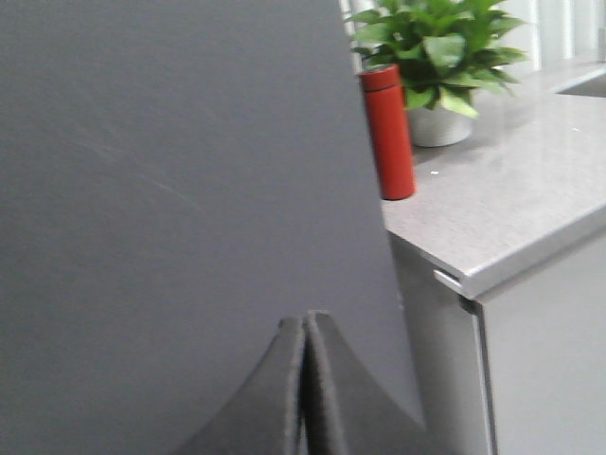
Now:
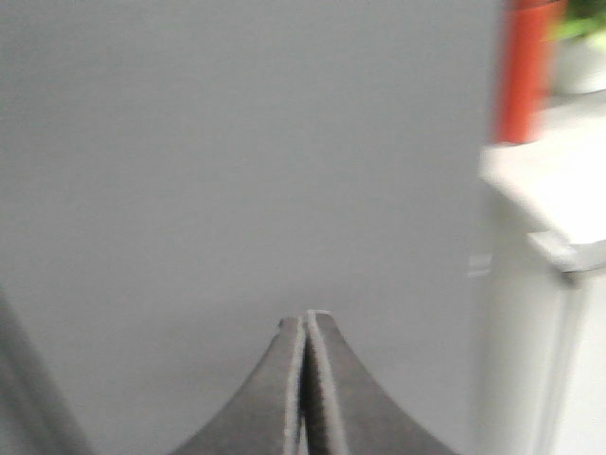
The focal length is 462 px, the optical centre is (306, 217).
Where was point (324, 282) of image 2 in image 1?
hidden
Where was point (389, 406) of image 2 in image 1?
on the gripper
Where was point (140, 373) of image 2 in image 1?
out of view
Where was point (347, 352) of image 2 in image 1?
on the gripper
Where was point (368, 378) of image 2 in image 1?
on the gripper
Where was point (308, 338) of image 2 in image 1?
on the gripper
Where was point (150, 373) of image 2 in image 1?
out of view
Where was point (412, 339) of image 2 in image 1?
hidden
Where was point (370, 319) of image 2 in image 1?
hidden
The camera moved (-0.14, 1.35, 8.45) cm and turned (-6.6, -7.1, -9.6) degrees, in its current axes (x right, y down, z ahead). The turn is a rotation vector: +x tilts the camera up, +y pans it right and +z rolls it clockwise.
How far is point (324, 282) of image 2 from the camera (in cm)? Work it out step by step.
Same point in image 1: hidden, so can't triangulate
Depth by eye ≈ 39.5 cm
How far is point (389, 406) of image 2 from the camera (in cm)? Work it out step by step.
Same point in image 1: it moves with the camera, so can't triangulate
Depth by eye ≈ 7.5 cm
